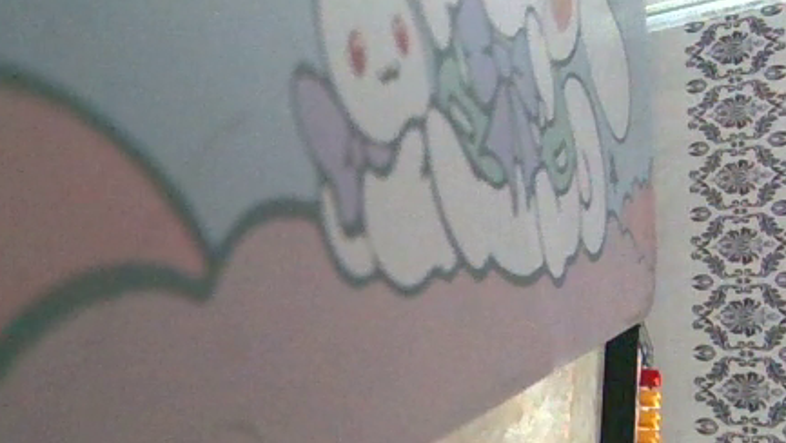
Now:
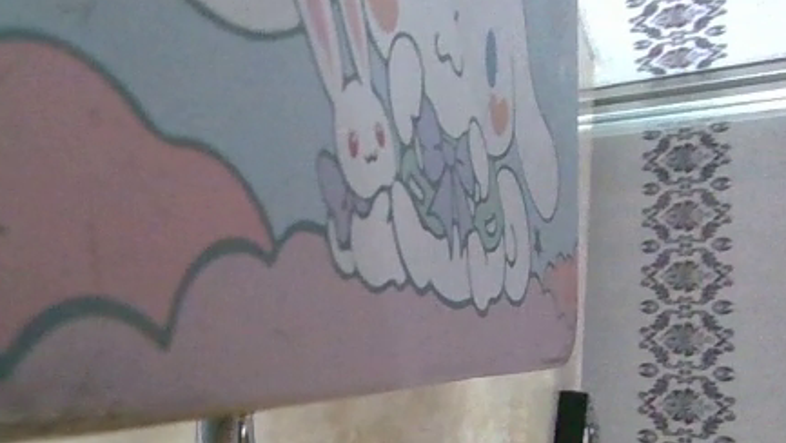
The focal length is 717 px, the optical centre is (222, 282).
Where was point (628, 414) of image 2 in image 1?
[683, 331]
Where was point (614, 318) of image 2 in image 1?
[661, 230]
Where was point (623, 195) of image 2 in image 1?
[665, 96]
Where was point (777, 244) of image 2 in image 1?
out of view
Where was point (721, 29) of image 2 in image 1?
out of view
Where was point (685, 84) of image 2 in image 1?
out of view
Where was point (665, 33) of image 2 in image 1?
out of view
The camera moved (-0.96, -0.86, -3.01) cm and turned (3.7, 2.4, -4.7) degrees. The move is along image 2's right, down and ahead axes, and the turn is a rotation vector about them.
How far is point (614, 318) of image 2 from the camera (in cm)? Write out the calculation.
Match in image 1: (661, 230)
Lens distortion: small
With the camera's turn undone = (661, 230) rotated by (-3.7, -2.4, 4.7) degrees = (621, 311)
Disparity in x = 621 - 614 = 7 px, too small to triangulate
Depth by eye ~ 66.6 cm
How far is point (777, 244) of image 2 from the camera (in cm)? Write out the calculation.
Match in image 1: out of view, so can't triangulate
Depth by eye ~ 61.5 cm
